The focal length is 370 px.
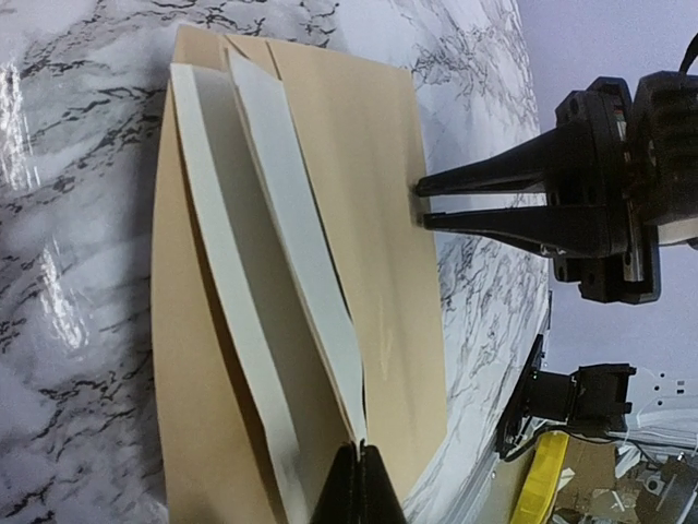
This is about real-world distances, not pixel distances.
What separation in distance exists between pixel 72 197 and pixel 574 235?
158 mm

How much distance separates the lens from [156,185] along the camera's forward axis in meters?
0.076

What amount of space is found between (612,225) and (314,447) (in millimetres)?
138

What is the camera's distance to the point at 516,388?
0.395 meters

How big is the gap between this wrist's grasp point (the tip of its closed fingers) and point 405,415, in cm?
8.5

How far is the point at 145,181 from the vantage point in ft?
0.241

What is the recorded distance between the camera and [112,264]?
69 millimetres

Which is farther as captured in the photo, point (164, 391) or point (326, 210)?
point (326, 210)

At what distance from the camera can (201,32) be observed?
0.078 metres

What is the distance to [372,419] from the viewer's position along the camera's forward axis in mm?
147

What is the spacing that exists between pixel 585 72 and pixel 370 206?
0.490m

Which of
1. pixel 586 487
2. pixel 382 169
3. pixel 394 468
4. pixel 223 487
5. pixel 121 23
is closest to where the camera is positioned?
pixel 121 23

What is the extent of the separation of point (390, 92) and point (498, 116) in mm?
177

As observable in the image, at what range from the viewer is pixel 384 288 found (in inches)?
5.88

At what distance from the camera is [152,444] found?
7.6cm

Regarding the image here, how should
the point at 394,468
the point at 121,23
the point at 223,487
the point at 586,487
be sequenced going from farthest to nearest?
the point at 586,487
the point at 394,468
the point at 223,487
the point at 121,23

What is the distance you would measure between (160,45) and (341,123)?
6.8 cm

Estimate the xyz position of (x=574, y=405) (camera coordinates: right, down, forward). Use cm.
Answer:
(25.9, 16.1, 36.5)

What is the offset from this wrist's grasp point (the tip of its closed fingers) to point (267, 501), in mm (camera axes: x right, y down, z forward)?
(-29, 21, 7)

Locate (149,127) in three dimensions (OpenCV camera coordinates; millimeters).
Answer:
(-48, -33, 73)

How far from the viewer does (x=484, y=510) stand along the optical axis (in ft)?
1.240

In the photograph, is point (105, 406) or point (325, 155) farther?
point (325, 155)

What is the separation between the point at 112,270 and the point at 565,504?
3263 millimetres

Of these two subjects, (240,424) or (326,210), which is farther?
(326,210)

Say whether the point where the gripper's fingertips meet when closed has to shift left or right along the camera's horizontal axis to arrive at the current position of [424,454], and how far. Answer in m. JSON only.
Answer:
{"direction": "right", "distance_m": 0.040}

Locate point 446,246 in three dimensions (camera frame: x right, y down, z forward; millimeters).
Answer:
(50, -13, 199)

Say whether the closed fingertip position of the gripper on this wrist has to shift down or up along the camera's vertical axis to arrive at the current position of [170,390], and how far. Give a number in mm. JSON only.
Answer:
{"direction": "up", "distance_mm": 24}
